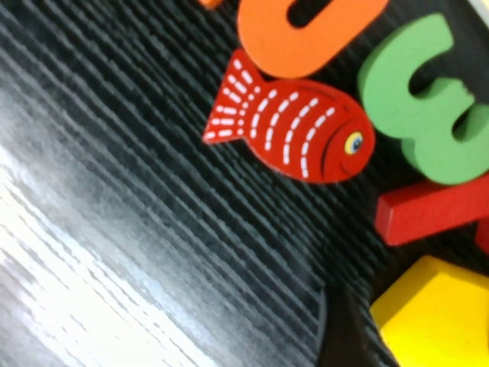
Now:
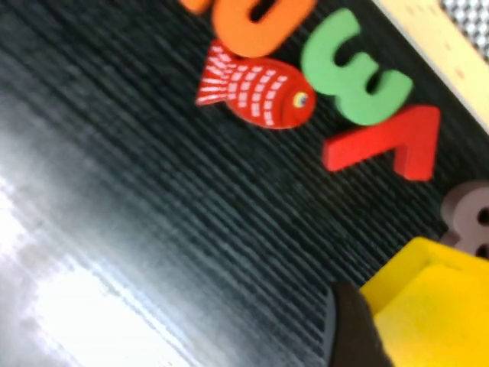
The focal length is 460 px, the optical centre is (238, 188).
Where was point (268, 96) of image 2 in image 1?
[306, 136]
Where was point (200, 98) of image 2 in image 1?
[210, 133]
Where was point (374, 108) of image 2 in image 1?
[463, 160]
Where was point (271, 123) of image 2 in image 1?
[308, 174]
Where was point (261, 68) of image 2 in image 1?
[299, 95]
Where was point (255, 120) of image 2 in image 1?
[285, 168]
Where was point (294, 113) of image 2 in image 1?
[342, 162]
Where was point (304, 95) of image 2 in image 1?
[359, 137]
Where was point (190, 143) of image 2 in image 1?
[190, 189]
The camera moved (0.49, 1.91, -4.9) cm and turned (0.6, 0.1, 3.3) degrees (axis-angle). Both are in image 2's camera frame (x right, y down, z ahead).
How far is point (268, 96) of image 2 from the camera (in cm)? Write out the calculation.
In image 1: (306, 136)
Lens distortion: small
Without the rotation = (306, 136) rotated by (-0.6, -0.1, -3.3) degrees = (302, 137)
Shift in y = 137 - 96 = 41 px
Pixels from centre = 137 - 188 = -51 px
Depth = (focal length · move down - pixels from centre · move ahead) / shift = (460 · 1.91 - (-51) · (-4.9)) / 41 = (878.6 - 249.9) / 41 = 628.7 / 41 = 15.3 cm
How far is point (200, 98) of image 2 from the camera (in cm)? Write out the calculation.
In image 1: (210, 133)
Lens distortion: small
Without the rotation = (210, 133) rotated by (-0.6, -0.1, -3.3) degrees = (206, 140)
Shift in y = 140 - 98 = 42 px
Pixels from centre = 140 - 188 = -48 px
Depth = (focal length · move down - pixels from centre · move ahead) / shift = (460 · 1.91 - (-48) · (-4.9)) / 42 = (878.6 - 235.2) / 42 = 643.4 / 42 = 15.3 cm
